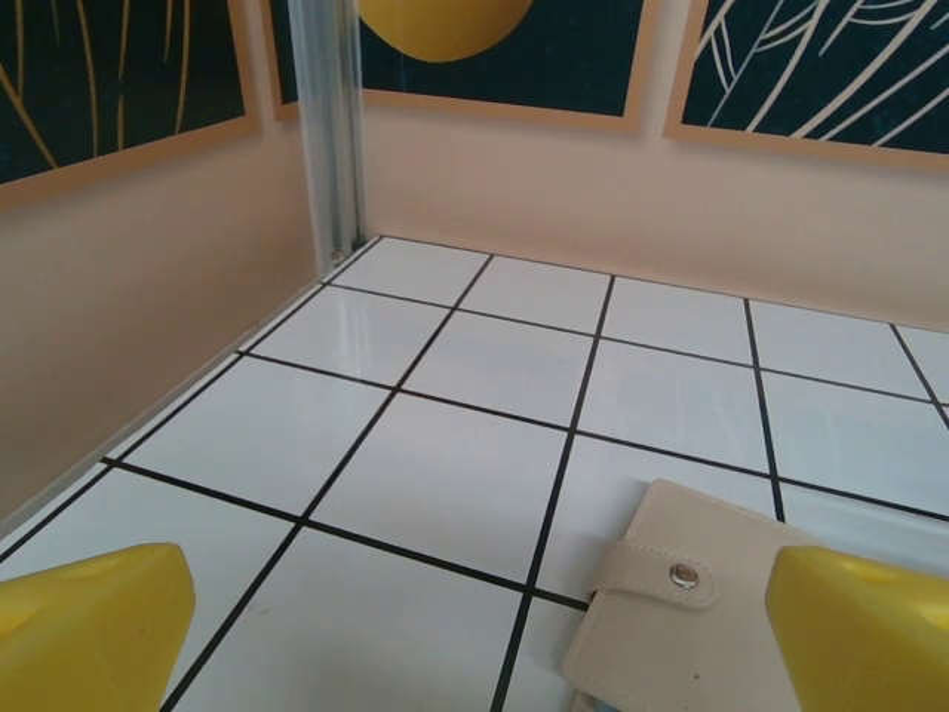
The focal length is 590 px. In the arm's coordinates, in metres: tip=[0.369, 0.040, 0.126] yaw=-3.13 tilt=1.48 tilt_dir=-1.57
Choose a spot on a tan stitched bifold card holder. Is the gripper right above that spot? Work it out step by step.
Tan stitched bifold card holder: pixel (673, 637)
Going straight down, the gripper lands: below the image
Gap right in the image ~ 0.078 m
Gap up in the image ~ 0.065 m
Image right, in the arm's axes = (cos(yaw), sin(yaw)) = (cos(-3.13), sin(-3.13)) = (-1.000, -0.012)
Image up, in the arm's axes = (-sin(yaw), cos(yaw)) = (0.012, -1.000)
Move = gap right * image right + gap up * image up = 0.078 * (-1.000, -0.012) + 0.065 * (0.012, -1.000) = (-0.077, -0.066) m
New position = tip + move = (0.369, 0.040) + (-0.077, -0.066) = (0.292, -0.026) m
Length of the move = sqrt((-0.077)**2 + (-0.066)**2) = 0.101 m
Lined up (within 0.02 m)? 0.101 >= 0.02, so no
